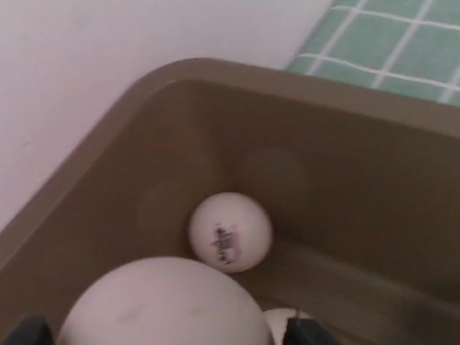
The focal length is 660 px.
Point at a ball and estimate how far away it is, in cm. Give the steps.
Location: (230, 225)
Opposite edges: (201, 204), (259, 262)
Apparent size = sqrt((259 - 201)**2 + (262 - 204)**2) = 82 px
Physical size ~ 4.1 cm
Depth = focal length * physical size / apparent size = 660 * 4.1 / 82 = 33.0 cm
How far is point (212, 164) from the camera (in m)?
0.34
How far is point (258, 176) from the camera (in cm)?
32.7
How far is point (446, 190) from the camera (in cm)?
25.8
